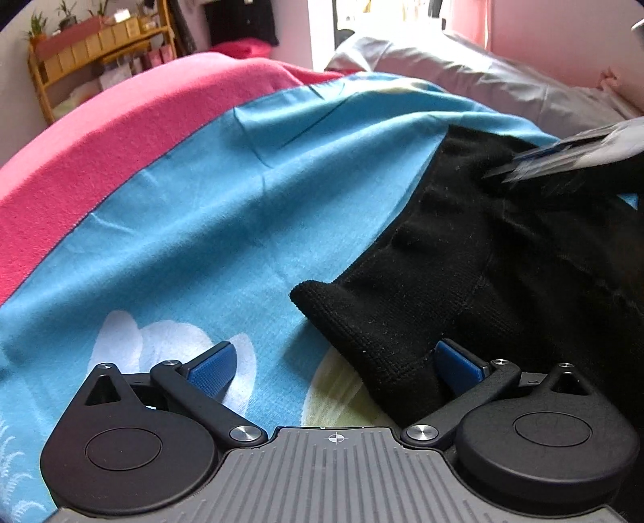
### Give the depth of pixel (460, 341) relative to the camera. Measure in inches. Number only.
5.6

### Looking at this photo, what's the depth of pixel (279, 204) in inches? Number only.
8.1

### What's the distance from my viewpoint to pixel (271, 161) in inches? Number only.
9.8

